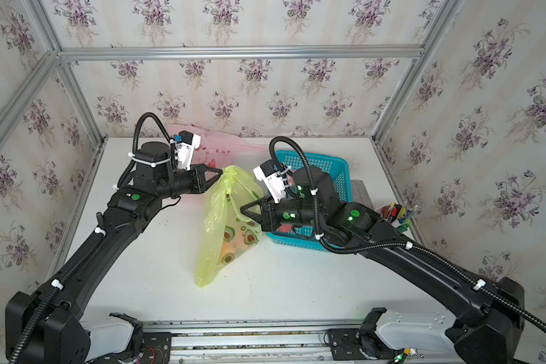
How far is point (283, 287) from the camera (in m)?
0.840
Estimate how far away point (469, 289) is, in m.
0.419
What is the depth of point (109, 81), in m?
1.049
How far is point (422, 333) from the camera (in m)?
0.533
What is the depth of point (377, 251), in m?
0.489
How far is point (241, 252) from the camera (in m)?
0.891
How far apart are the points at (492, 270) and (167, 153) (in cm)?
86.7
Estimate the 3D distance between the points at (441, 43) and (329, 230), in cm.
79.6
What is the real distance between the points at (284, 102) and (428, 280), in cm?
82.5
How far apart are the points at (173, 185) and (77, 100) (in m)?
0.672
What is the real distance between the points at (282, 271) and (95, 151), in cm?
88.3
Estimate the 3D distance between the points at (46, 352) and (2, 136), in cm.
53.0
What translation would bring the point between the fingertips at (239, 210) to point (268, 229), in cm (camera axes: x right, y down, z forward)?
5.7, 2.8, -8.7
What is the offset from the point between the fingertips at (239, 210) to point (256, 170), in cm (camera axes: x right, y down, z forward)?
3.6, -9.5, -5.3
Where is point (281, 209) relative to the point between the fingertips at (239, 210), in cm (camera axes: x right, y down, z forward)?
8.5, -1.4, -8.1
